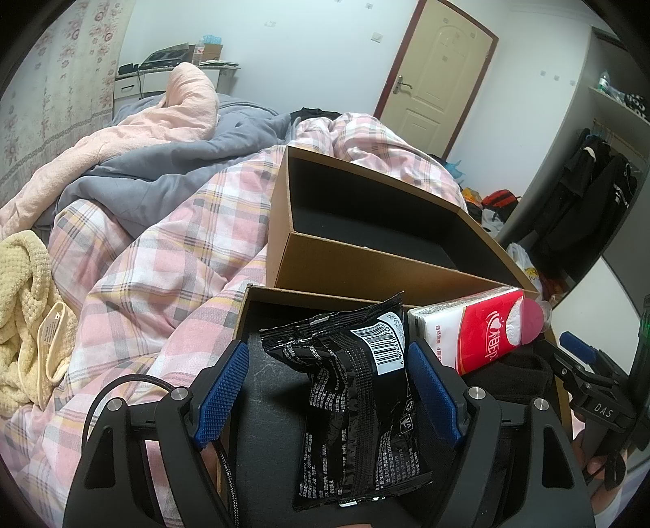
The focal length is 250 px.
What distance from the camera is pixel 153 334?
20.7cm

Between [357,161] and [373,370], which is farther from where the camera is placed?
[357,161]

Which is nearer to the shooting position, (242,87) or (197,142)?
(197,142)

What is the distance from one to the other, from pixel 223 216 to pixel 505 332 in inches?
13.26

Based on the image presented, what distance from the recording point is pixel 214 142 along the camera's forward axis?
0.36 metres

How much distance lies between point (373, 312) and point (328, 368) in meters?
0.04

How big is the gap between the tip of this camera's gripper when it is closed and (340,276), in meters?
0.04

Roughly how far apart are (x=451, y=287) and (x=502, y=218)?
1.61m

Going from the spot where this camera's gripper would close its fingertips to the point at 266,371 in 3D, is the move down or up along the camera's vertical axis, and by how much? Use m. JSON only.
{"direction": "down", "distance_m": 0.023}

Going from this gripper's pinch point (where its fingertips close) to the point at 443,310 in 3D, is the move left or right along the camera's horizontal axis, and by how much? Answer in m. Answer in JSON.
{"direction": "right", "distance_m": 0.070}

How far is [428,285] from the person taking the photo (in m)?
0.18

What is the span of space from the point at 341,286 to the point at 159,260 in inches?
7.97

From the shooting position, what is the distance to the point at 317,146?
44.5 cm

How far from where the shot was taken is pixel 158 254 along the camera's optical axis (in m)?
0.23

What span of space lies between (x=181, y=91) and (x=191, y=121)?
4.08 inches

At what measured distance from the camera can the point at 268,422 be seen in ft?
0.40

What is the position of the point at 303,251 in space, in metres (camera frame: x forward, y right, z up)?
(0.142, -0.014, 0.013)

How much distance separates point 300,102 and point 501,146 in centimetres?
169.9

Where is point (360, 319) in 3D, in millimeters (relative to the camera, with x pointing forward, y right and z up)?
(123, 16, -23)

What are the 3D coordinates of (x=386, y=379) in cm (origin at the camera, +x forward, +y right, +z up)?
(10.7, 2.7, -4.9)

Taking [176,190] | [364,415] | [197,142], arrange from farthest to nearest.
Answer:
[197,142], [176,190], [364,415]

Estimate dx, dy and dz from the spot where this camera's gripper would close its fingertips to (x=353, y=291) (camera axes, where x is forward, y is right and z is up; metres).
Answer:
(0.040, 0.018, 0.023)

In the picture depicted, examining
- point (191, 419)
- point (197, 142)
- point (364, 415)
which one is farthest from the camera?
point (197, 142)

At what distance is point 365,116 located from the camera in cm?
53.7

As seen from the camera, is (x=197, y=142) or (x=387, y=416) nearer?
(x=387, y=416)

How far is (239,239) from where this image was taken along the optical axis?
0.31m

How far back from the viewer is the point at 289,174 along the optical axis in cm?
31.1
